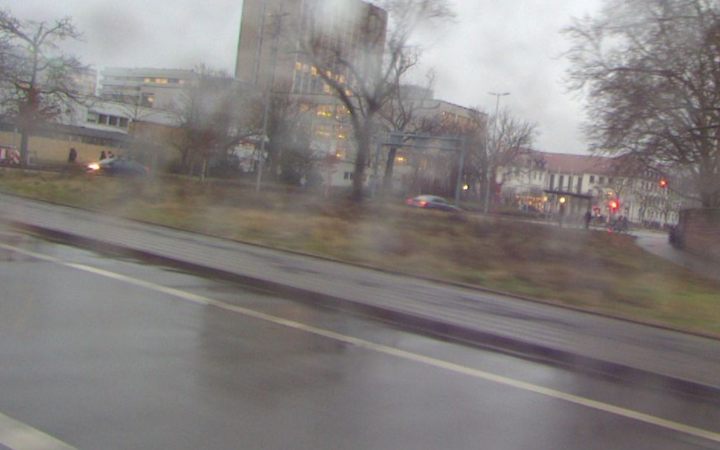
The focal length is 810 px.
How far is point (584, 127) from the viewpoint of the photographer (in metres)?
50.6

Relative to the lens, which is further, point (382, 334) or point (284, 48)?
point (284, 48)

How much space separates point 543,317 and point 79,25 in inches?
852

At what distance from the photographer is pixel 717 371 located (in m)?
8.69

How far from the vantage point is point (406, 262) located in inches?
631

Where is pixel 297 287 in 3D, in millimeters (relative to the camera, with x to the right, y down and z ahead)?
(-866, 869, 12180)

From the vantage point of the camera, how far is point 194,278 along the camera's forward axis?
1296 cm

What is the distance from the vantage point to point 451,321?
34.4ft

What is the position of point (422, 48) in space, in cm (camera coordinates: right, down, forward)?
(302, -806, 3858)

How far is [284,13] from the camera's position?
37739 millimetres

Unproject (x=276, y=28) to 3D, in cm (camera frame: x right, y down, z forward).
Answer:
(-359, -849, 3757)

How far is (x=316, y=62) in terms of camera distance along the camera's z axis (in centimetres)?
3652

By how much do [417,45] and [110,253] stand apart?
85.6ft

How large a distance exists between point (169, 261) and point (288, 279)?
7.58ft

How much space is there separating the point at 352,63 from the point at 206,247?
22.8m

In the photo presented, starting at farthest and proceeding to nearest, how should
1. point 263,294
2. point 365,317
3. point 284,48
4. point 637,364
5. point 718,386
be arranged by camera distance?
point 284,48 → point 263,294 → point 365,317 → point 637,364 → point 718,386

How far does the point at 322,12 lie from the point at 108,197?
58.0 feet

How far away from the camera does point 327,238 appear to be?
18449mm

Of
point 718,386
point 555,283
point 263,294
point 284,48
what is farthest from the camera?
point 284,48

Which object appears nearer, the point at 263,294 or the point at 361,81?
the point at 263,294

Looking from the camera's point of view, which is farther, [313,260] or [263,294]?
[313,260]

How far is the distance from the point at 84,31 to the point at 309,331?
2162 centimetres

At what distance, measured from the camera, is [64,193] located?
2446 cm
